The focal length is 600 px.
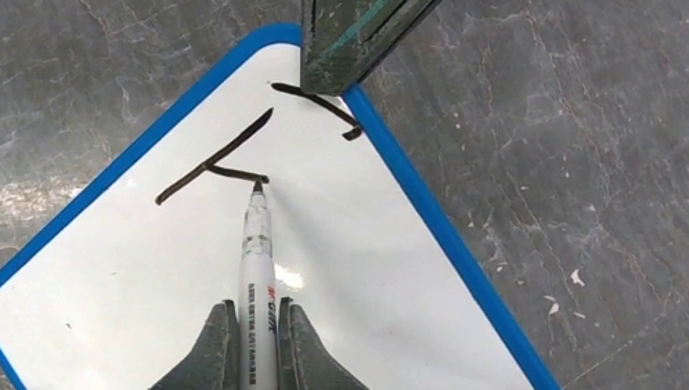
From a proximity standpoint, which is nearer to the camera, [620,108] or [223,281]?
[223,281]

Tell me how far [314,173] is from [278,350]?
9.3 cm

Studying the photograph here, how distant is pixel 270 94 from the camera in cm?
19.1

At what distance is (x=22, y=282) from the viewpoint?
24.1cm

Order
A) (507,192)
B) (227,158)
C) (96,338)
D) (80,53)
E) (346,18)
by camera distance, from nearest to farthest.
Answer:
(346,18)
(227,158)
(96,338)
(80,53)
(507,192)

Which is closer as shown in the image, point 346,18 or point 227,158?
point 346,18

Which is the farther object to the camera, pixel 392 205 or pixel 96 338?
pixel 96 338

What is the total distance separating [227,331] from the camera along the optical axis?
0.368 feet

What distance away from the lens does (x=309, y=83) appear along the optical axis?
7.10 inches

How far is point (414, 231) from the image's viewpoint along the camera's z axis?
0.186 m

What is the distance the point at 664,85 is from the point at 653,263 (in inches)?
4.79

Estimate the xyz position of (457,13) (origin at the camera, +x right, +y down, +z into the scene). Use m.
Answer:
(0.069, -0.113, 0.399)

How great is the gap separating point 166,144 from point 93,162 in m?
0.128

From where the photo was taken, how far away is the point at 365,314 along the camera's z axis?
0.196 meters

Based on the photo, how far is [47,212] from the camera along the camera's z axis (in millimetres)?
298

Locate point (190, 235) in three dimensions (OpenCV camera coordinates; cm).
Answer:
(-5.6, 1.5, 21.1)

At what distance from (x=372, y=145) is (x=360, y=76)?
21 mm

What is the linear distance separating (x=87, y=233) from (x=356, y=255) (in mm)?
109

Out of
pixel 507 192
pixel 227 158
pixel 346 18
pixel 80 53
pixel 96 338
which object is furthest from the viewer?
pixel 507 192

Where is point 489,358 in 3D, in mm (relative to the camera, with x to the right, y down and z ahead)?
(44, 51, 186)

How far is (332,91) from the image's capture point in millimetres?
180

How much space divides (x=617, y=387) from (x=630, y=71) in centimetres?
20.6

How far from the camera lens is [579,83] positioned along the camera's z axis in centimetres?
41.4
